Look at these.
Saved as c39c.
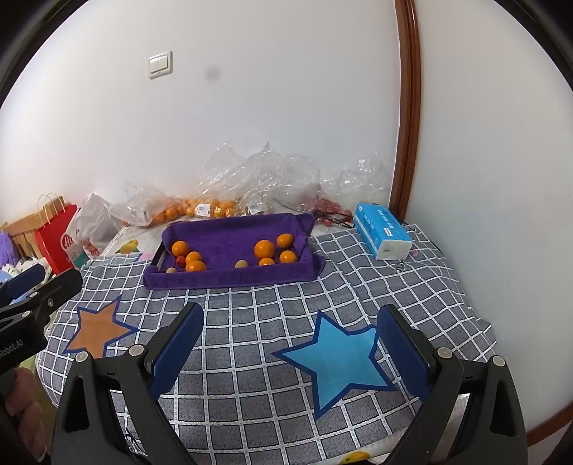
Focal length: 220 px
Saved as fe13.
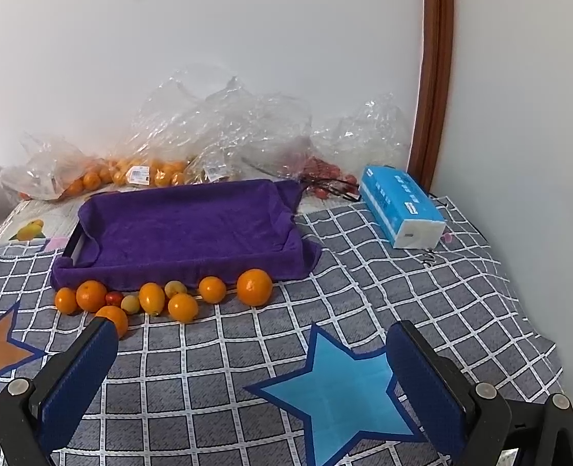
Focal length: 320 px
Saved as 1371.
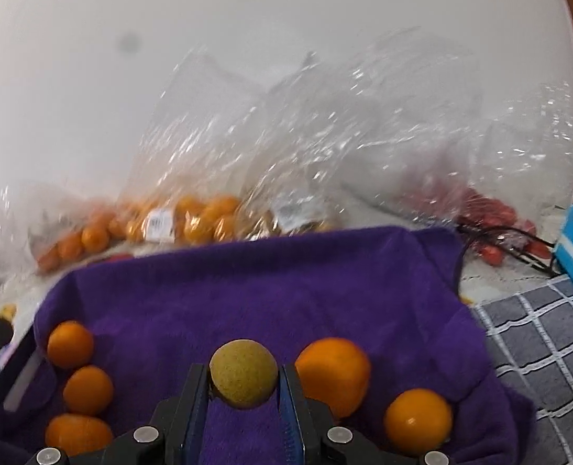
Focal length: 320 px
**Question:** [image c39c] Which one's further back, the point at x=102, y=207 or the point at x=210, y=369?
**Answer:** point at x=102, y=207

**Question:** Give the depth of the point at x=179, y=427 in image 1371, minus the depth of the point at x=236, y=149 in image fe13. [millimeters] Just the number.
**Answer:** -479

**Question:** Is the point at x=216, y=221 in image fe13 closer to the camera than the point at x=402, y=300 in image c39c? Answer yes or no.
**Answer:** No.

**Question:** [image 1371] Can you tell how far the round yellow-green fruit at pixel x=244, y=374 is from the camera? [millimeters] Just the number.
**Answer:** 101

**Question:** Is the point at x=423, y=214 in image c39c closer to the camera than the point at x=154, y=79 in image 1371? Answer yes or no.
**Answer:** No.

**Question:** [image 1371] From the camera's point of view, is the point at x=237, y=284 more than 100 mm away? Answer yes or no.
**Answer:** Yes.

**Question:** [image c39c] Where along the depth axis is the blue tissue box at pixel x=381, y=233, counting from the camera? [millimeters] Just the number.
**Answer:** 434

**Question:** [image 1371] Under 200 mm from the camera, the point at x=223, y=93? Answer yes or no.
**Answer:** No.

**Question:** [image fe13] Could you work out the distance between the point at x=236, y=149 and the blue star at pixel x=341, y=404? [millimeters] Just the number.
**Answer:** 446

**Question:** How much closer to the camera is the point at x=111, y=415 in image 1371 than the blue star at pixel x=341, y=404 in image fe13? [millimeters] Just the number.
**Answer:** 103

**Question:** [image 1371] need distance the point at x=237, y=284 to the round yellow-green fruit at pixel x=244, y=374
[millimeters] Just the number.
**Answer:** 171

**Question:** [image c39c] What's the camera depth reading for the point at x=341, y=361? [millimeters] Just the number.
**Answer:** 268

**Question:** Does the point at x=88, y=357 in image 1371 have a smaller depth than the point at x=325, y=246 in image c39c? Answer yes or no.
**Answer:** Yes.

